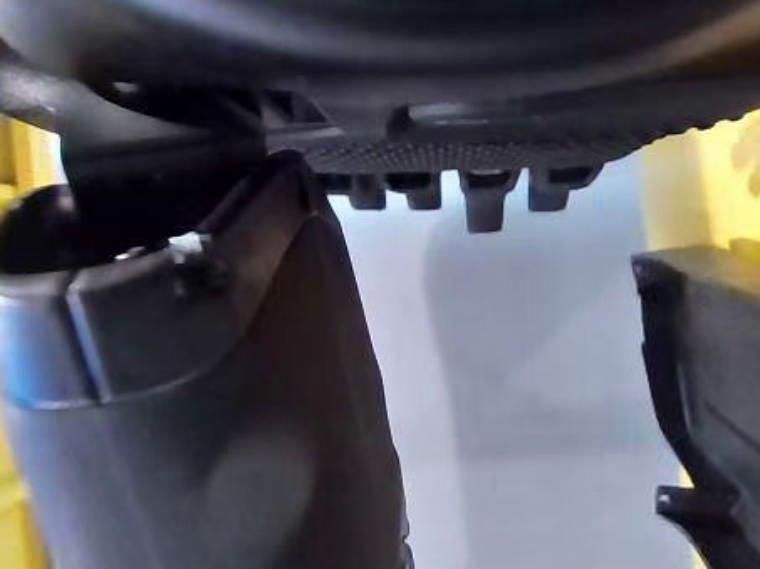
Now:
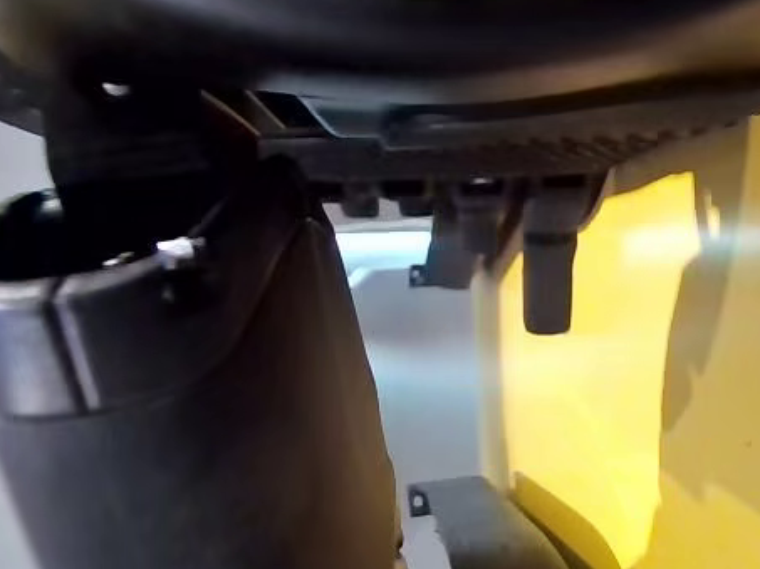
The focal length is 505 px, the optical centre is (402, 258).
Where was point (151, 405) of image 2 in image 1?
on the gripper
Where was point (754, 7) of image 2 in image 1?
on the gripper
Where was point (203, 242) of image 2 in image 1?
on the gripper
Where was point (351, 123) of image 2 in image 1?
on the gripper
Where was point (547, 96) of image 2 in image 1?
on the gripper
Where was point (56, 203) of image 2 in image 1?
on the gripper
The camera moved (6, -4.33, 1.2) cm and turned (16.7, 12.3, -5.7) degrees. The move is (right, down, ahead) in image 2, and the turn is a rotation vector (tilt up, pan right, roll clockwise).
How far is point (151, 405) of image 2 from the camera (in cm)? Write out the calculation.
Same point in image 1: it moves with the camera, so can't triangulate
Depth by eye ~ 4.6 cm
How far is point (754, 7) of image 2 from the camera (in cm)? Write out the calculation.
Same point in image 1: it moves with the camera, so can't triangulate
Depth by eye ~ 4.7 cm
